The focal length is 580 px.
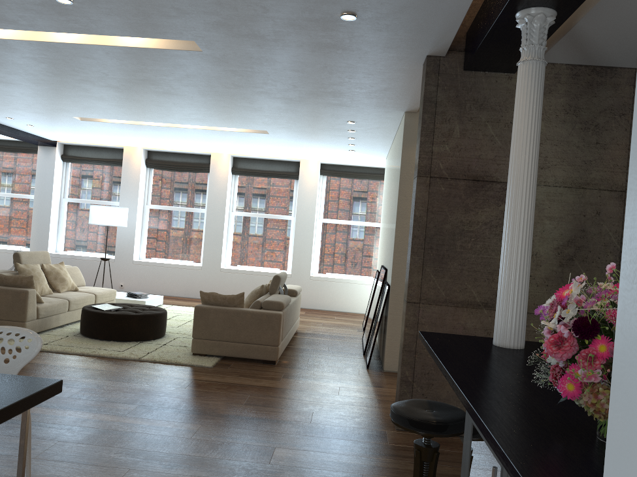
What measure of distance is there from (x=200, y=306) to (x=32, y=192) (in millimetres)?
7822

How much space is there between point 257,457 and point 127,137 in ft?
26.5

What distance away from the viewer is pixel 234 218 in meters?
12.2

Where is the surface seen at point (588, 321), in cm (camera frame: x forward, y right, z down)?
(168, 78, 24)

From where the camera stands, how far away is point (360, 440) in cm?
430

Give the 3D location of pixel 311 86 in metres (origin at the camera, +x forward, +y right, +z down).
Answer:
(5.86, -0.07, -1.54)

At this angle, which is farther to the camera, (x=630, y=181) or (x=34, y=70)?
(x=34, y=70)

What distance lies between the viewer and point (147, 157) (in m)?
12.2

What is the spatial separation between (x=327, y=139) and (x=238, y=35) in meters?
4.53

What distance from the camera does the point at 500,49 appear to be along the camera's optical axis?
405 centimetres

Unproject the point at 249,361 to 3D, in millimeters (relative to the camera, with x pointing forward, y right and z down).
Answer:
(6584, -779, 1403)

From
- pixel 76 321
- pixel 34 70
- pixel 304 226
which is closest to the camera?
pixel 34 70

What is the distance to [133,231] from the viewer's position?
12.0 m

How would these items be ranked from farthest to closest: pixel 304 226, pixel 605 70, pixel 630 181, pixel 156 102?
pixel 304 226 → pixel 156 102 → pixel 605 70 → pixel 630 181

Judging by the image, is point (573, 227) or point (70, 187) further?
point (70, 187)

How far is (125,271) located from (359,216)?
497cm

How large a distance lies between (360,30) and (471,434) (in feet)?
9.81

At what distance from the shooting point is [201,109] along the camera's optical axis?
745 cm

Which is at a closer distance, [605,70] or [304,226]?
[605,70]

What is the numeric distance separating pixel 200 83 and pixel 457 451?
4326mm

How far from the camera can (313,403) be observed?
203 inches

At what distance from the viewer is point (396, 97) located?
6.03 m

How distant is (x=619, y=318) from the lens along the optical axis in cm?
100
